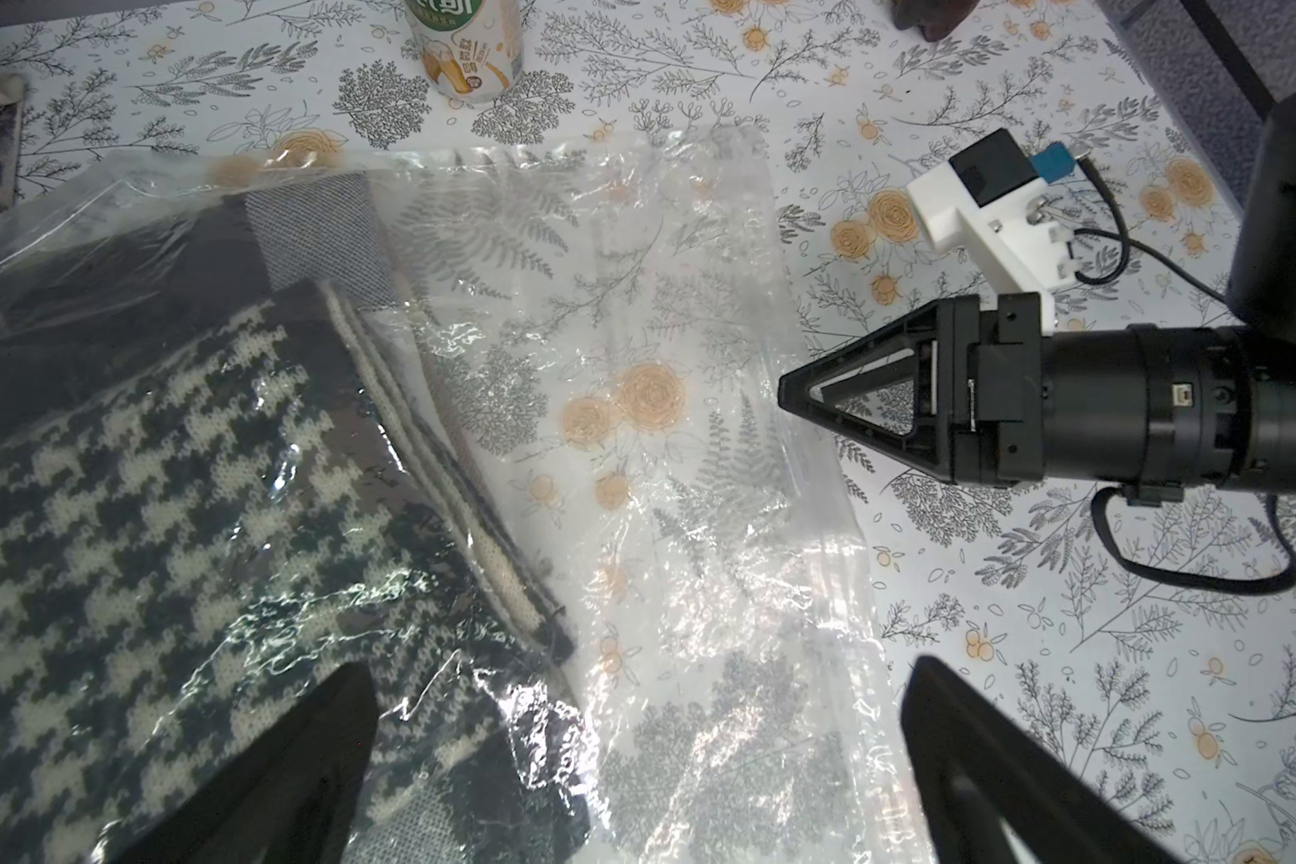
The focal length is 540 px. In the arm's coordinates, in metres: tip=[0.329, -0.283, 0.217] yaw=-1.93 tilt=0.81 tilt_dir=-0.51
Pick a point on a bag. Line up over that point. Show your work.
Bag: pixel (687, 483)
Spot straight below the gripper: (573, 612)
Error right in the picture ≈ 0.063 m
Error up in the picture ≈ 0.062 m
Picture right, in the arm's axes = (cos(yaw), sin(yaw)) = (cos(-1.93), sin(-1.93)) = (-0.352, -0.936)
Picture up, in the arm's axes = (-sin(yaw), cos(yaw)) = (0.936, -0.352)
Move = error right · picture right + error up · picture up = 0.063 · (-0.352, -0.936) + 0.062 · (0.936, -0.352) = (0.036, -0.081) m
Target = tip + move = (0.329, -0.283) + (0.036, -0.081) = (0.365, -0.364) m
Distance to move = √(0.036² + (-0.081)²) = 0.089 m
Lined up already (within 0.02 m)? 0.089 ≥ 0.02, so no
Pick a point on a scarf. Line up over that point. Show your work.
Scarf: pixel (101, 500)
Spot straight below the gripper: (573, 612)
Error right in the picture ≈ -0.166 m
Error up in the picture ≈ 0.040 m
Picture right, in the arm's axes = (cos(yaw), sin(yaw)) = (cos(-1.93), sin(-1.93)) = (-0.352, -0.936)
Picture up, in the arm's axes = (-sin(yaw), cos(yaw)) = (0.936, -0.352)
Move = error right · picture right + error up · picture up = -0.166 · (-0.352, -0.936) + 0.040 · (0.936, -0.352) = (0.096, 0.141) m
Target = tip + move = (0.329, -0.283) + (0.096, 0.141) = (0.425, -0.142) m
Distance to move = √(0.096² + 0.141²) = 0.171 m
Lined up already (within 0.02 m)? 0.171 ≥ 0.02, so no
